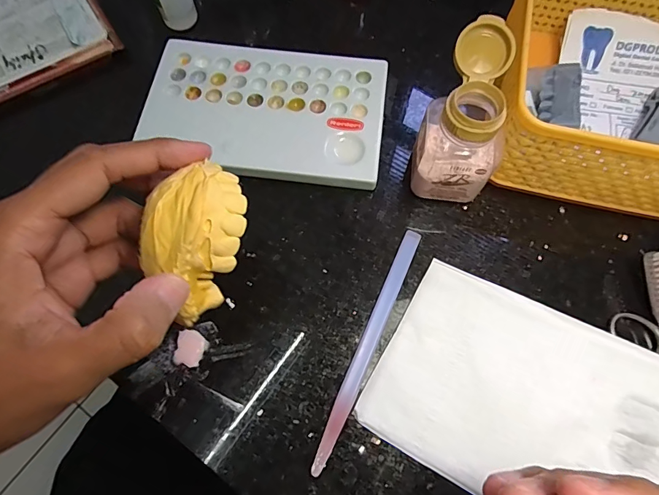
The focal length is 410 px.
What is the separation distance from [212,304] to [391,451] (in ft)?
0.384

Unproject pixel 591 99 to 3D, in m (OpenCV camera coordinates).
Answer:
(0.170, -0.096, 0.268)

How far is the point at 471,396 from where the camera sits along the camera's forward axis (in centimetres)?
21.6

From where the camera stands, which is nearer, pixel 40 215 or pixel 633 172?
pixel 40 215

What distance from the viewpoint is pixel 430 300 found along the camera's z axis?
234 mm

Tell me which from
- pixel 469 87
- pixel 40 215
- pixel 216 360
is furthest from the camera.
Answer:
pixel 216 360

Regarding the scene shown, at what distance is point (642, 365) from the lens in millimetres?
211

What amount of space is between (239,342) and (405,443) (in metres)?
0.102

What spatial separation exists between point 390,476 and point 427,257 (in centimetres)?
11.9

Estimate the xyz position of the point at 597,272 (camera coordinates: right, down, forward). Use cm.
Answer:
(15.8, 1.5, 24.3)

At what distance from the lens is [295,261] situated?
24.5 centimetres

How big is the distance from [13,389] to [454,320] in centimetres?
19.8

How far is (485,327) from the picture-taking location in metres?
0.228

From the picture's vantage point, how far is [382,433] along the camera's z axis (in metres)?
0.212

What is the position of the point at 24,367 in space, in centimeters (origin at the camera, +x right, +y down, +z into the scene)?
(-10.3, 4.0, 13.9)

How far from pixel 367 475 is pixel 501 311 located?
0.113 metres

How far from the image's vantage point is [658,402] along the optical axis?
0.203 m

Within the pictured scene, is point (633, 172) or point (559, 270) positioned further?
point (559, 270)

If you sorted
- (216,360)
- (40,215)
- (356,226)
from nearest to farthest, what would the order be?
(40,215), (216,360), (356,226)

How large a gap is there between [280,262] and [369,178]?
0.074 meters

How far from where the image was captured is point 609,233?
9.89 inches

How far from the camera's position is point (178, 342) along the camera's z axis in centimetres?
22.8
